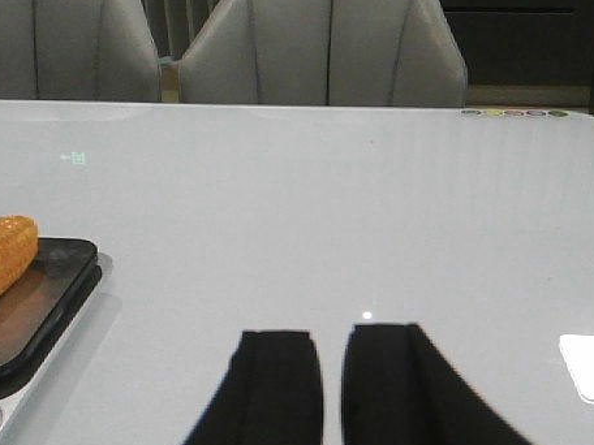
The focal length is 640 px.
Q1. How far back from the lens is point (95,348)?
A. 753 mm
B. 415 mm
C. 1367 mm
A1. B

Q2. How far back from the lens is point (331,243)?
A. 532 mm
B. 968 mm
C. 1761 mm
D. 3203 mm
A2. A

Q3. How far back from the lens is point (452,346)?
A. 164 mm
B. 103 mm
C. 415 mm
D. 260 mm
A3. C

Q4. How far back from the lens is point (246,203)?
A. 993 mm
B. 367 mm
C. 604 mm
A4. C

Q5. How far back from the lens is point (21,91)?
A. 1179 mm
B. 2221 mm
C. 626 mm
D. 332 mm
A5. A

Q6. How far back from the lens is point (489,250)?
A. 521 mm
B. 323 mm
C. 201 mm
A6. A

